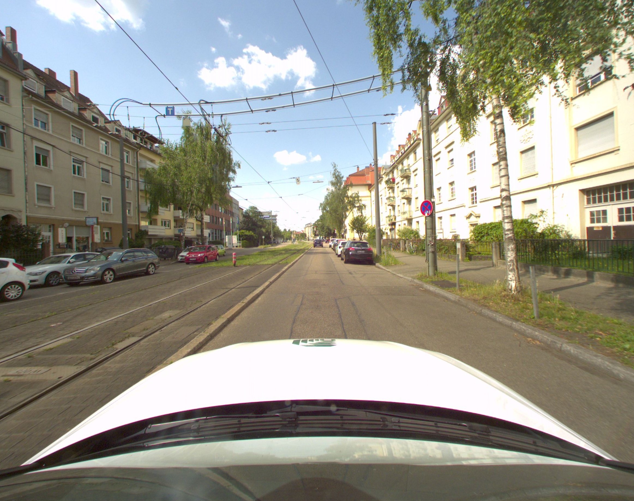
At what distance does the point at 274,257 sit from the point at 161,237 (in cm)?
2688

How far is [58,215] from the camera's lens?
75.4ft

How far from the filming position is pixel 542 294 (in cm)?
584

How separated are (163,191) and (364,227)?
1784 inches

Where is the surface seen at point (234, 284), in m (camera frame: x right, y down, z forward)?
(-2.90, 1.15, 9.22)

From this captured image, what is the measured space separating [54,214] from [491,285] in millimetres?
32291

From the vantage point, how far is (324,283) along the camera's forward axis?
30.5 feet

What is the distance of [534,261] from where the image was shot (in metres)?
9.74

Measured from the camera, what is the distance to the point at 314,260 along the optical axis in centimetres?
1837

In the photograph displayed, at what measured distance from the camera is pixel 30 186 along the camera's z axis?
68.2ft

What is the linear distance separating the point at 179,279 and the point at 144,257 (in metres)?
4.43

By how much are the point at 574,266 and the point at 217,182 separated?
26.2m

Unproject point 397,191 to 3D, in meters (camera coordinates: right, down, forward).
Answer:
(13.69, -10.05, 45.27)

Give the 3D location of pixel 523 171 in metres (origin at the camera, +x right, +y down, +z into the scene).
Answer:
(13.45, -5.10, 17.41)

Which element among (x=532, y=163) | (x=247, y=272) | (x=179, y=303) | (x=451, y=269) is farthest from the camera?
(x=532, y=163)

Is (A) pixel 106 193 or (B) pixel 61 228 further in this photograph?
(A) pixel 106 193

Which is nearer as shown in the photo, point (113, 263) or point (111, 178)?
point (113, 263)

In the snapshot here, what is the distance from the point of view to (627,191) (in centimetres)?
1192

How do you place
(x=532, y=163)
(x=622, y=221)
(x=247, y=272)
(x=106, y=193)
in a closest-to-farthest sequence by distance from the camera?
1. (x=247, y=272)
2. (x=622, y=221)
3. (x=532, y=163)
4. (x=106, y=193)

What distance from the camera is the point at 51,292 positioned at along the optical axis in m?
9.29

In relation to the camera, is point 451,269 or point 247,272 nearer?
point 451,269

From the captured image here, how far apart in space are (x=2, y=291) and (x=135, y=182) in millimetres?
30310

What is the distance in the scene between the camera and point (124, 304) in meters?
6.63
